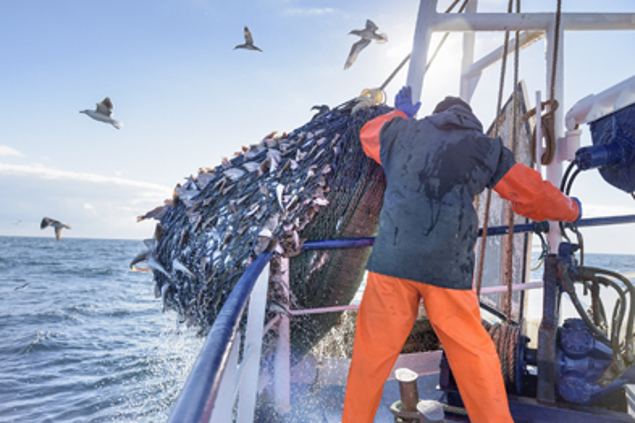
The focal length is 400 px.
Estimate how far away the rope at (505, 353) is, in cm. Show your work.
Edge pixels: (491, 324), (515, 393)
True size ≈ 43.4 cm
Size in the image = sqrt((515 - 491)^2 + (393 - 324)^2) = 73 px
Distance = focal length * true size / size in the image = 400 * 43.4 / 73 = 237.8 cm
